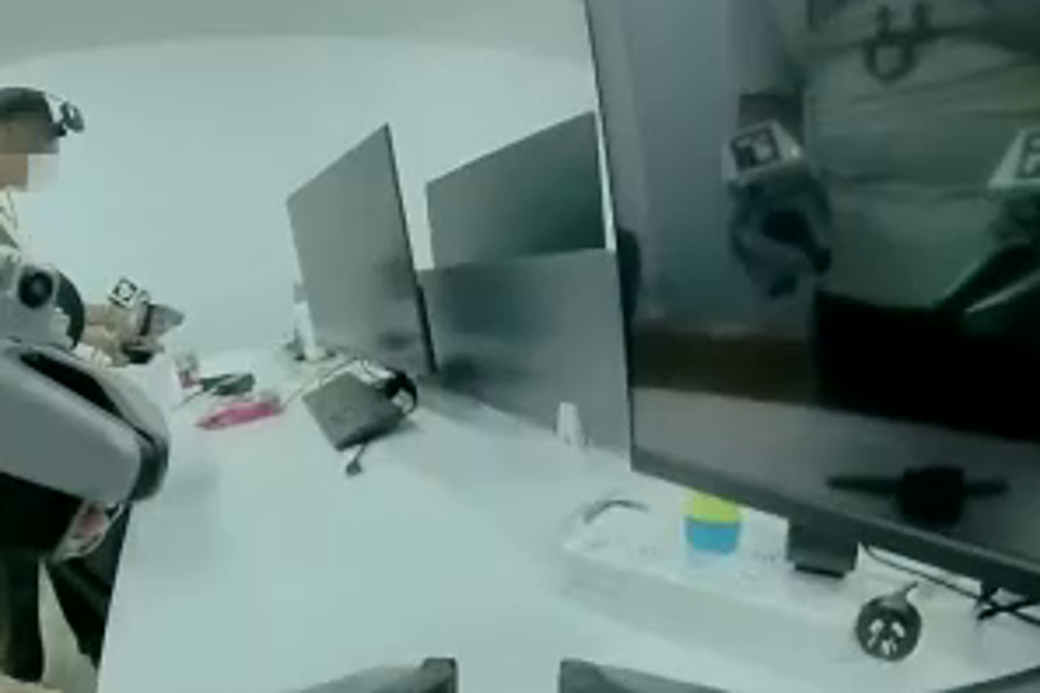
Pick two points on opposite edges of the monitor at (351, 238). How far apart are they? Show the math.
Real span ~ 36.7 cm
Endpoints: (336, 158), (375, 361)
Apparent span = sqrt((375 - 336)**2 + (361 - 158)**2) = 207 px
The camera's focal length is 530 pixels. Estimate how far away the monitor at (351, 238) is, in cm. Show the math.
Depth = focal length * real span / apparent span = 530 * 36.7 / 207 = 94.0 cm
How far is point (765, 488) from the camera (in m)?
0.286
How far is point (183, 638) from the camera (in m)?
0.386
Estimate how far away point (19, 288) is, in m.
0.183
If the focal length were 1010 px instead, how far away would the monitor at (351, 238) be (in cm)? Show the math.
Depth = focal length * real span / apparent span = 1010 * 36.7 / 207 = 179.1 cm
